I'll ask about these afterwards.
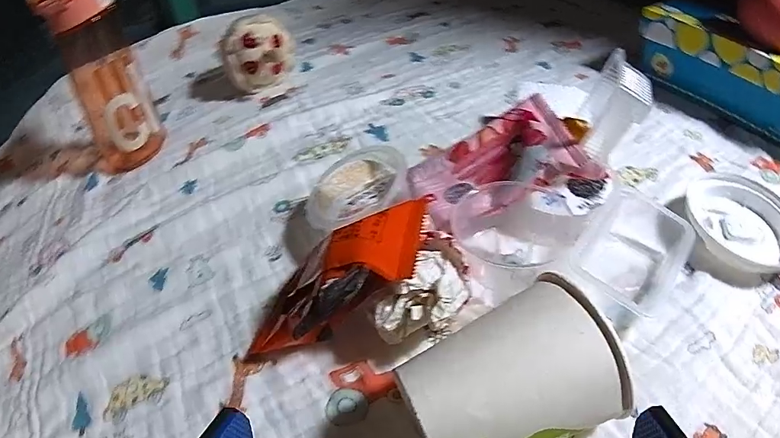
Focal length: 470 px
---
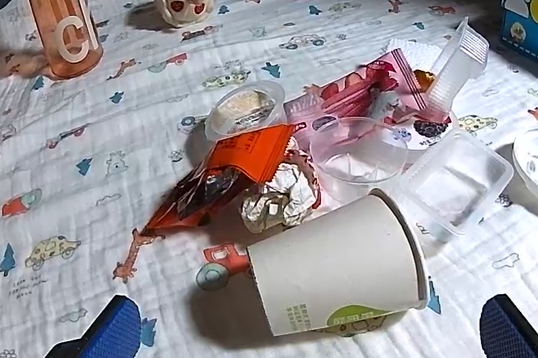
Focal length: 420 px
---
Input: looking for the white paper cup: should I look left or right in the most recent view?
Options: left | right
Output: right
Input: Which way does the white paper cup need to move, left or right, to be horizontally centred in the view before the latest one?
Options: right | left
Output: left
